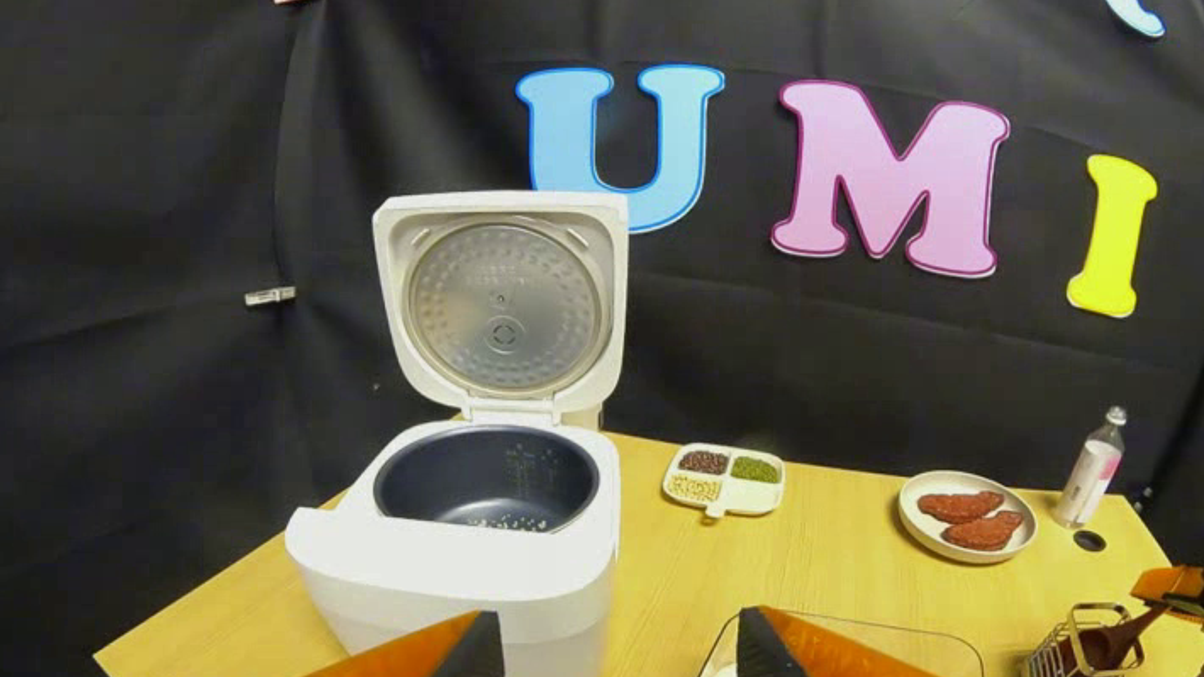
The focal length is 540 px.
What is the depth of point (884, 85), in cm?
63.1
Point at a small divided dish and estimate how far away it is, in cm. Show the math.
Pixel: (726, 481)
Endpoints: (665, 474), (781, 491)
Apparent span = √((781 − 665)² + (491 − 474)²) = 117 px
Physical span ≈ 15.9 cm
Distance from the camera = focal length × physical span / apparent span = 540 × 15.9 / 117 = 73.4 cm
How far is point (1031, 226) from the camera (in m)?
0.62
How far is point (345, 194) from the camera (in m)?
0.89
